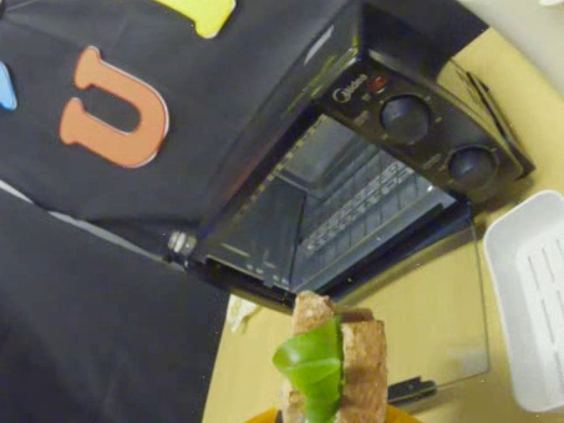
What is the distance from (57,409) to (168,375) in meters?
0.41

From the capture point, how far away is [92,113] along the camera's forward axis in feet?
2.92

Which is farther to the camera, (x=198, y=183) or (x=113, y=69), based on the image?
(x=198, y=183)

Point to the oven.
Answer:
(370,157)

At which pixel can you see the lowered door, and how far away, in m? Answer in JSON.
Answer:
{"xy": [438, 319], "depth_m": 0.327}

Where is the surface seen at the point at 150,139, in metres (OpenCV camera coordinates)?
(-0.321, -0.202, 0.924)

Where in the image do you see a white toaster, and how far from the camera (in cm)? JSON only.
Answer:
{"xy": [544, 8], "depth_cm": 22.1}

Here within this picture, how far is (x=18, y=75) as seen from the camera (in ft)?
2.70

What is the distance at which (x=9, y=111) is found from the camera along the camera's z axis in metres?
0.88

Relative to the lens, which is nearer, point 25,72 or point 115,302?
point 25,72

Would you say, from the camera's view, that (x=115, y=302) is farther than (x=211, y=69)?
Yes

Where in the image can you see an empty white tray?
[563,300]

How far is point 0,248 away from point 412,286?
1265 millimetres

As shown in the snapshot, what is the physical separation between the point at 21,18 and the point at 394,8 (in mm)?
853

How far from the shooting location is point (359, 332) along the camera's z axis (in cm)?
12.0

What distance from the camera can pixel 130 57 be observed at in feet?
2.58

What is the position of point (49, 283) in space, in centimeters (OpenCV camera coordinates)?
(-76.6, 24.1, 112.8)

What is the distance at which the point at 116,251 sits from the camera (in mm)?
1085

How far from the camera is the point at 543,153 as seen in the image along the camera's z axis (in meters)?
0.31

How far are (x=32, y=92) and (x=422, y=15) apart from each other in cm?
92.1

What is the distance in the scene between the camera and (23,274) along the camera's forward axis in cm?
111.5
